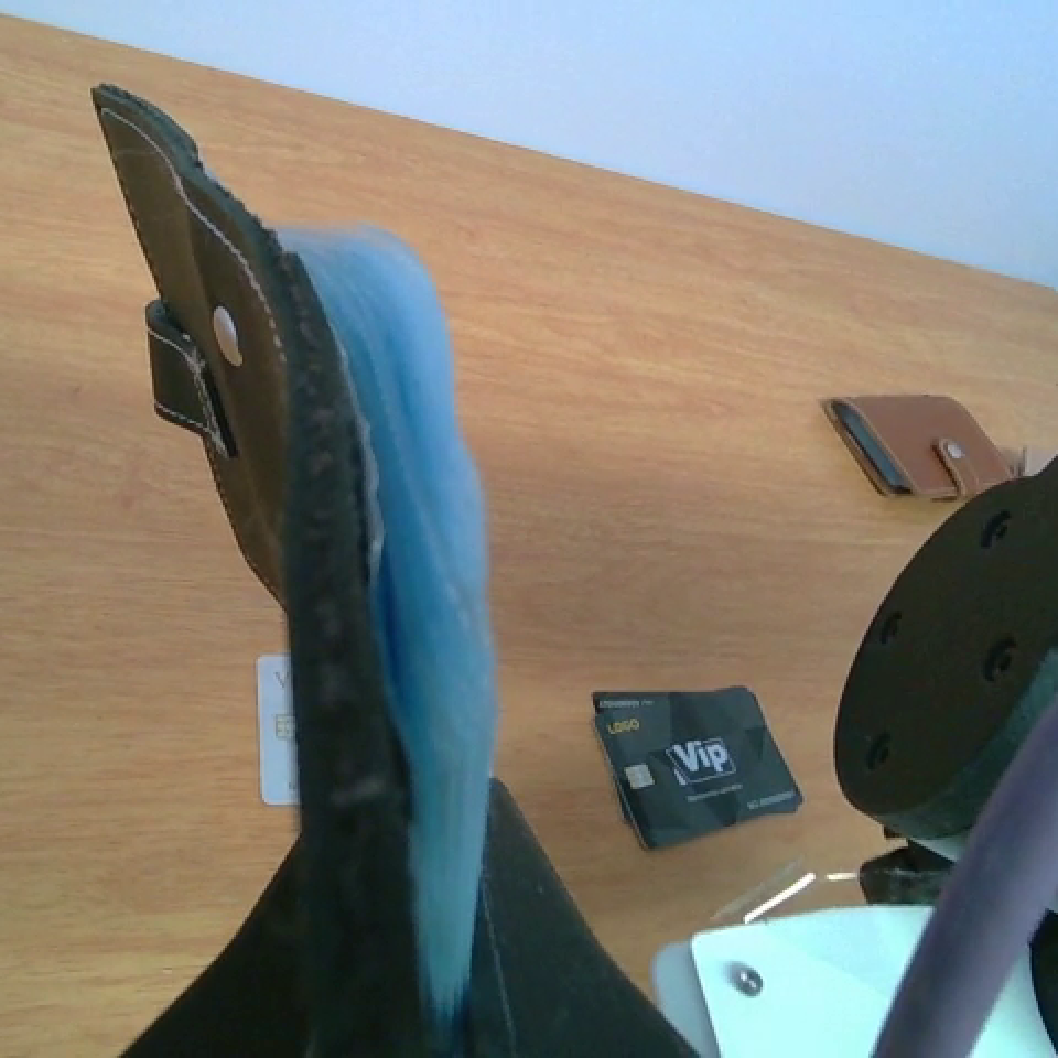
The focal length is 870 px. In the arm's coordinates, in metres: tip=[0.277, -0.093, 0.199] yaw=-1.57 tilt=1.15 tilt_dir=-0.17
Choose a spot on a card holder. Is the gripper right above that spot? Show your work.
Card holder: at (309, 552)
Going straight down, the gripper lands at: (174, 1043)
Gap right in the image ≈ -0.023 m, ignoring height (the point only appears right of the landing spot because of the viewpoint)
Gap up in the image ≈ 0.006 m
Image right, in the arm's axes = (cos(yaw), sin(yaw)) = (cos(-1.57), sin(-1.57)) = (0.001, -1.000)
Image up, in the arm's axes = (-sin(yaw), cos(yaw)) = (1.000, 0.001)
Move = gap right × image right + gap up × image up = -0.023 × (0.001, -1.000) + 0.006 × (1.000, 0.001) = (0.006, 0.023) m
Target = tip + move = (0.277, -0.093) + (0.006, 0.023) = (0.283, -0.070) m
Distance to move = √(0.006² + 0.023²) = 0.024 m
Lined up (within 0.02 m)? 0.024 ≥ 0.02, so no
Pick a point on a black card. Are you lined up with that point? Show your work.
Black card: at (695, 765)
Going straight down, the gripper lands at: (174, 1043)
Gap right in the image ≈ 0.188 m
Gap up in the image ≈ 0.107 m
Image right, in the arm's axes = (cos(yaw), sin(yaw)) = (cos(-1.57), sin(-1.57)) = (0.001, -1.000)
Image up, in the arm's axes = (-sin(yaw), cos(yaw)) = (1.000, 0.001)
Move = gap right × image right + gap up × image up = 0.188 × (0.001, -1.000) + 0.107 × (1.000, 0.001) = (0.107, -0.188) m
Target = tip + move = (0.277, -0.093) + (0.107, -0.188) = (0.384, -0.281) m
Distance to move = √(0.107² + (-0.188)²) = 0.216 m
Lined up (within 0.02 m)? 0.216 ≥ 0.02, so no
